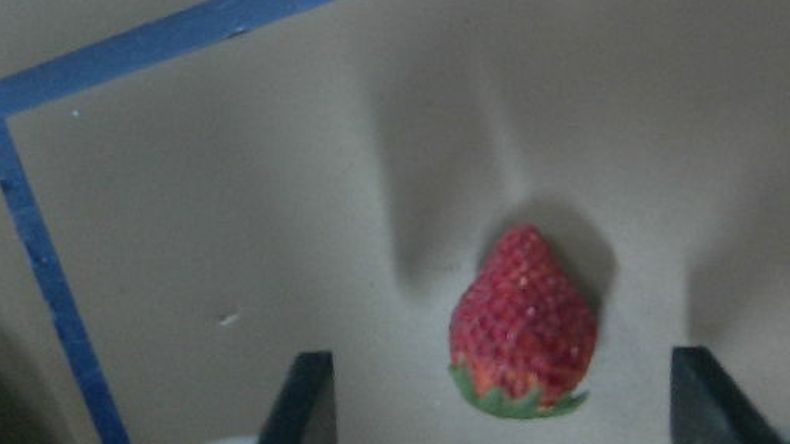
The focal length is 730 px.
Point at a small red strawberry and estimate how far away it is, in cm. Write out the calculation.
Position in the image: (521, 324)
Edges: (524, 225), (524, 418)
Apparent size = 418 - 225 = 193 px
Physical size ~ 4.0 cm
Distance = focal length * physical size / apparent size = 730 * 4.0 / 193 = 15.1 cm
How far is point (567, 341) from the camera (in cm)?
15.1
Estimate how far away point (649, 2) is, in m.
0.15
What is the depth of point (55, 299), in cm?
20.0
